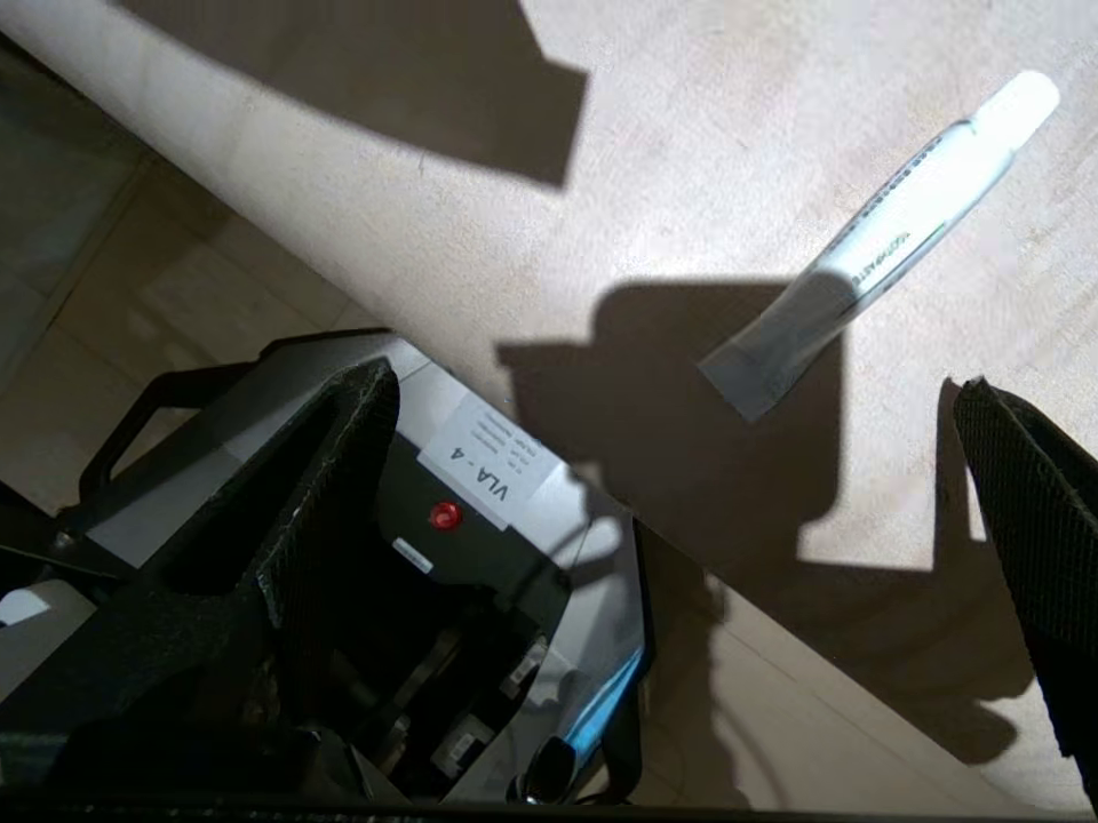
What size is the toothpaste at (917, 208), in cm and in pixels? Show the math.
Actual size ≈ 7.5 cm
Edges: (724, 396), (1049, 81)
Size in pixels = √((1049 − 724)² + (396 − 81)²) = 453 px
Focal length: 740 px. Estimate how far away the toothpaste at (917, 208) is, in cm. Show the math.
Depth = focal length × actual size ÷ size in pixels = 740 × 7.5 ÷ 453 = 12.3 cm
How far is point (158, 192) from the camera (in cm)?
93.5
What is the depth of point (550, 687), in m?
0.675
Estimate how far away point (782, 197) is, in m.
0.134
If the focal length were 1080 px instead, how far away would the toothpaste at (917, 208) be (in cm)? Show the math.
Depth = focal length × actual size ÷ size in pixels = 1080 × 7.5 ÷ 453 = 17.9 cm
